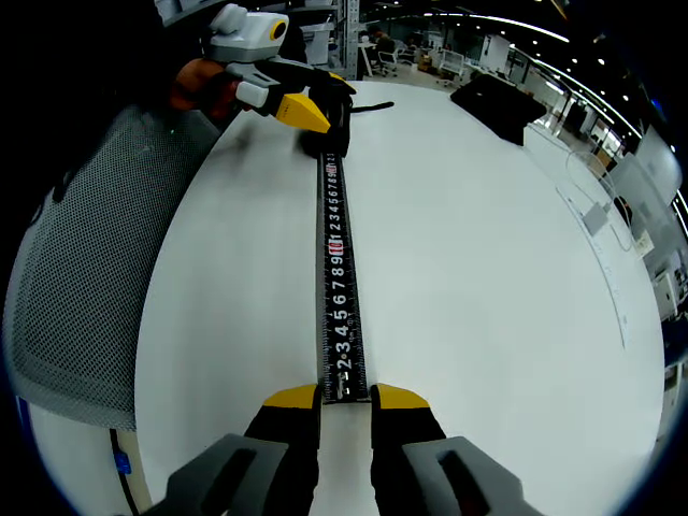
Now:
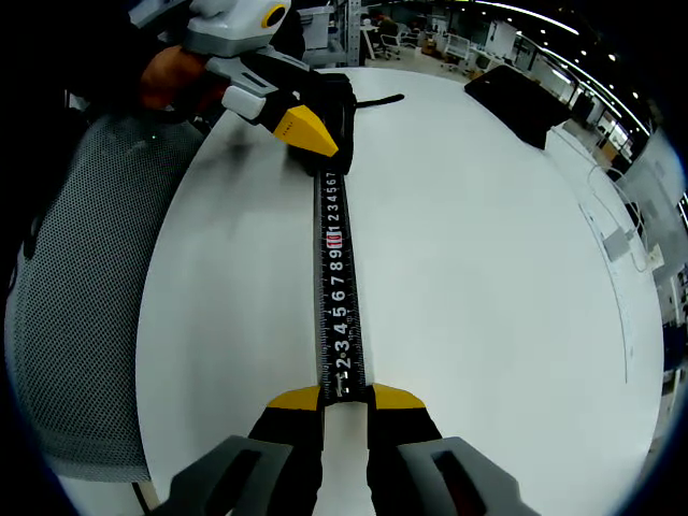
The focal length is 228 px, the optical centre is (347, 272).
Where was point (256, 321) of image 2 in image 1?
[266, 263]
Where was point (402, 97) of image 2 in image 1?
[392, 104]
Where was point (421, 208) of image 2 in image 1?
[406, 184]
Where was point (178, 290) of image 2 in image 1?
[195, 246]
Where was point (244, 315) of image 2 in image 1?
[256, 259]
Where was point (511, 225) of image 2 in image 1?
[486, 199]
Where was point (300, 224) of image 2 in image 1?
[306, 193]
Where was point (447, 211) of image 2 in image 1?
[428, 187]
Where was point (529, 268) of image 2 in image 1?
[504, 231]
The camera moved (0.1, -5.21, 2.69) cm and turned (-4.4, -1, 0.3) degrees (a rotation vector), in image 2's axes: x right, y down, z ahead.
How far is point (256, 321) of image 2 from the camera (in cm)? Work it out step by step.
Match in image 1: (266, 263)
Lens distortion: small
With the camera's turn undone = (266, 263) rotated by (4.4, 1, -0.3) degrees = (270, 246)
Shift in y = 246 − 321 = -75 px
Pixels from centre = 246 − 272 = -26 px
Depth = (focal length × move down − pixels from centre × move ahead) ÷ shift = (228 × (-5.21) − (-26) × 2.69) ÷ (-75) = (-1187.88 − (-69.94)) ÷ (-75) = -1117.94 ÷ (-75) = 14.9 cm
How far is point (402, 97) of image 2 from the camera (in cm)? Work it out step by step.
Match in image 1: (392, 104)
Lens distortion: too large to triangulate
Depth ≈ 27.0 cm
